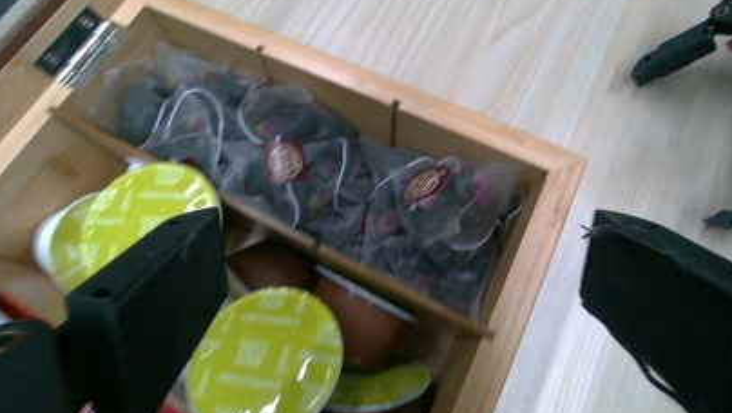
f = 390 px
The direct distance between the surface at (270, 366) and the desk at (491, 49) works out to 9 inches.
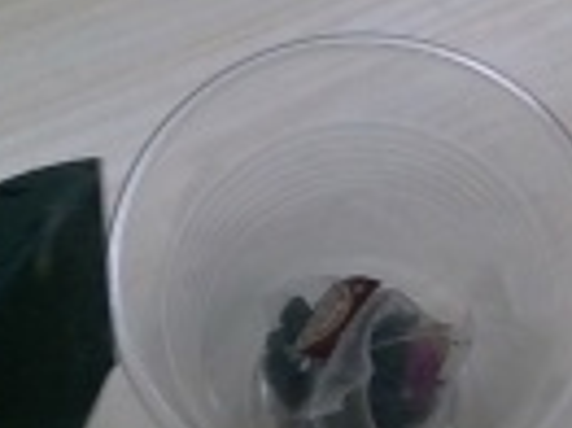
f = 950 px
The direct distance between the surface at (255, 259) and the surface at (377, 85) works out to 2 inches.
